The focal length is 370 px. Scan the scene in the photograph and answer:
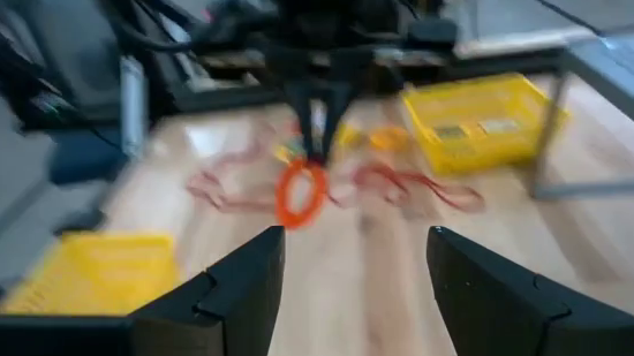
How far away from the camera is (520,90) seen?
460mm

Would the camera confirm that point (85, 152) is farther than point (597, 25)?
No

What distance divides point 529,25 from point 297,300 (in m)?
3.324

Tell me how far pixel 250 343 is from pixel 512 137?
0.393 metres

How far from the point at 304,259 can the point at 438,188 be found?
168 millimetres

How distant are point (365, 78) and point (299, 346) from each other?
0.683 feet

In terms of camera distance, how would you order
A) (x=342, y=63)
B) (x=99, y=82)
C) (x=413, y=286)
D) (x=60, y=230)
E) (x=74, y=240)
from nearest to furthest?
(x=342, y=63), (x=413, y=286), (x=74, y=240), (x=60, y=230), (x=99, y=82)

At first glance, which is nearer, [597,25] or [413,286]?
[413,286]

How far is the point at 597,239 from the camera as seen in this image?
0.327m

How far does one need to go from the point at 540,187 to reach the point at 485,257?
36.1 cm

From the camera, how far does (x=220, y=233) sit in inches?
15.90

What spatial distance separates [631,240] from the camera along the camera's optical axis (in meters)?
0.321

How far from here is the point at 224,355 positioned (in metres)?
0.061

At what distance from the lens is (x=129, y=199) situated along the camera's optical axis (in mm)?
476

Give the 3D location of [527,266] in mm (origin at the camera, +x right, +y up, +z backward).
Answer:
(180, -76, -316)

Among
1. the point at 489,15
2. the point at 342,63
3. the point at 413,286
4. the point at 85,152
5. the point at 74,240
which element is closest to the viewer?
the point at 342,63

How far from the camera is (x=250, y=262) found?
7.9cm

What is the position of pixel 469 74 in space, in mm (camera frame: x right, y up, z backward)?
(240, 163, -582)

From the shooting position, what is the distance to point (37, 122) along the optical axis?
2.161ft

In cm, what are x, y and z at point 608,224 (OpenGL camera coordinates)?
(26.7, -4.2, -33.8)

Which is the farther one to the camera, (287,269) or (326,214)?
(326,214)

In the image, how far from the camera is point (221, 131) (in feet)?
1.902

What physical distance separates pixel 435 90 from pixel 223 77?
0.928 feet
